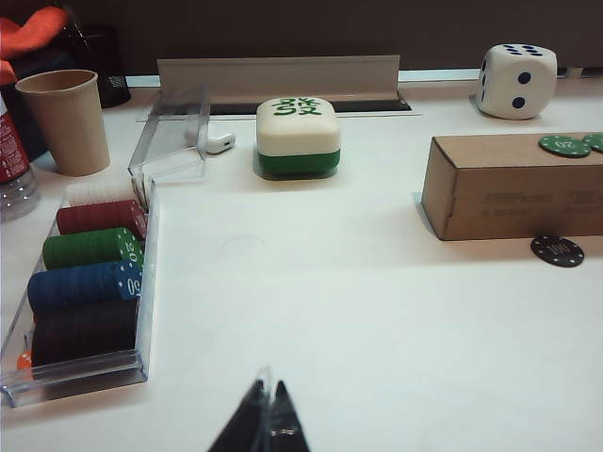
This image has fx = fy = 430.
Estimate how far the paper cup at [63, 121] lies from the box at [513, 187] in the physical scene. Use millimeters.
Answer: Roughly 411 mm.
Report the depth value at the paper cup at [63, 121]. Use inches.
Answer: Roughly 16.4 in.
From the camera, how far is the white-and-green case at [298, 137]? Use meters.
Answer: Roughly 0.416 m.
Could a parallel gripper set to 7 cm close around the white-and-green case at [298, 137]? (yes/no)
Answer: No.
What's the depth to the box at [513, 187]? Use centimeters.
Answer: Roughly 33.2 cm.
